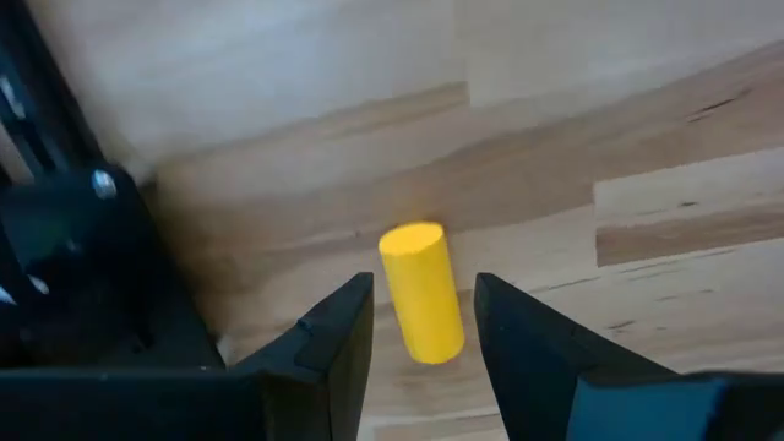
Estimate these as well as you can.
The fingertips would draw even with the yellow cylinder block at (422, 292) after a forward move of 6.0 centimeters.
